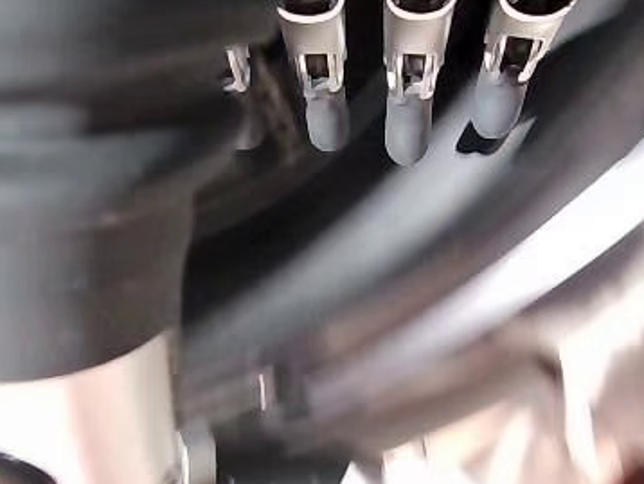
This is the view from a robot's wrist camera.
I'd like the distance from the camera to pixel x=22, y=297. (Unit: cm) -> 6.6
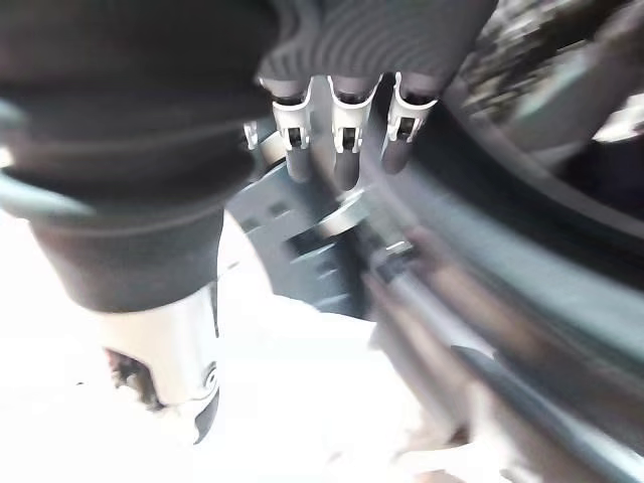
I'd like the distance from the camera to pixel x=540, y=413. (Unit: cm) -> 17.2
